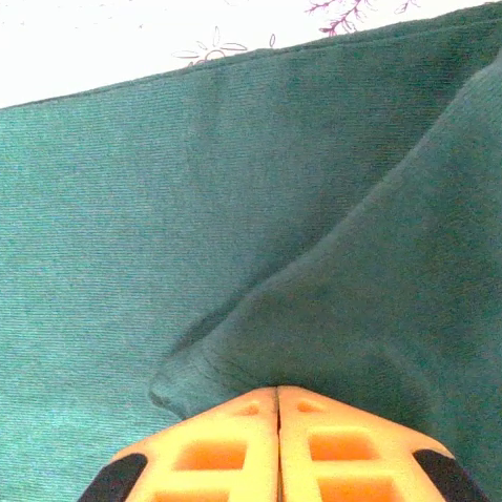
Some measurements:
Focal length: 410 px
**Is the fabric at (357, 218) within 20 millimetres of the gripper's line of approach? (yes/no)**
no

**What distance along the pointing axis separates the jaws from the fabric at (357, 218)? Answer in millimeters.**
roughly 15 millimetres

